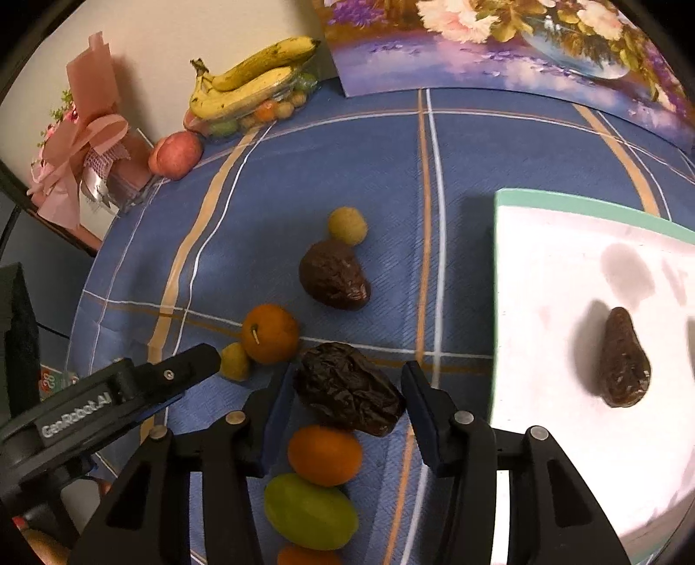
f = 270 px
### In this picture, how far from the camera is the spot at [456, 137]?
From where the picture was taken, the spot at [456, 137] is about 0.179 metres away.

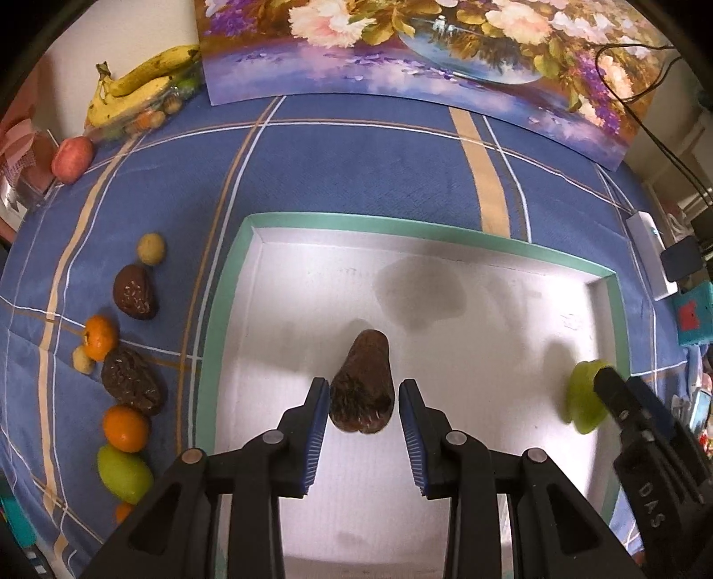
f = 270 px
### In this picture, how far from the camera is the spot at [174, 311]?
From where the picture was taken, the spot at [174, 311] is about 0.160 metres away.

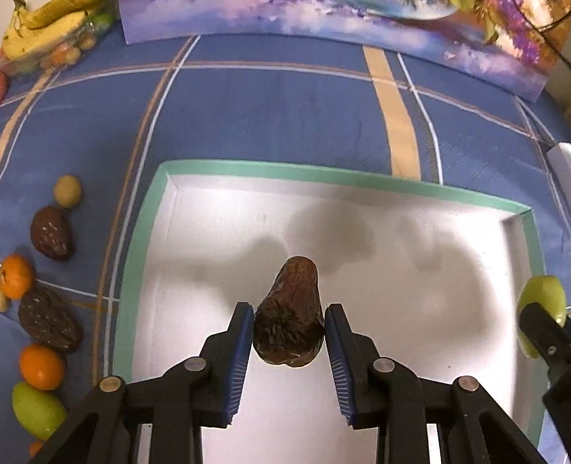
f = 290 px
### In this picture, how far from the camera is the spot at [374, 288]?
From where the picture was taken, the spot at [374, 288] is about 0.173 metres away.

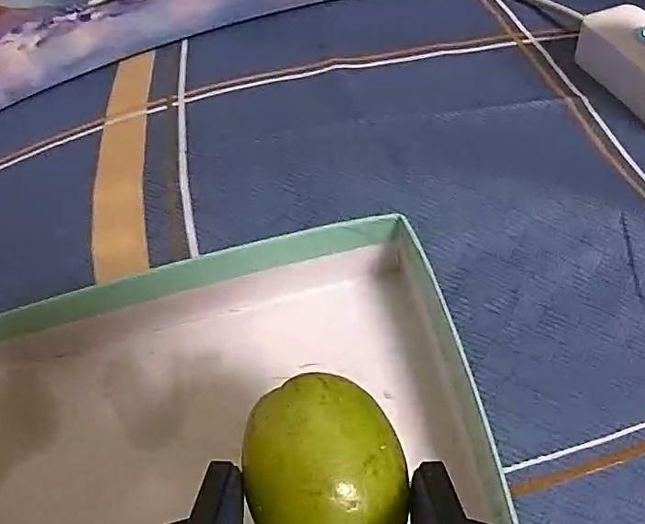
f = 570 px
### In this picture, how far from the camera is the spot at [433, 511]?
From where the picture was taken, the spot at [433, 511] is about 0.088 metres away.

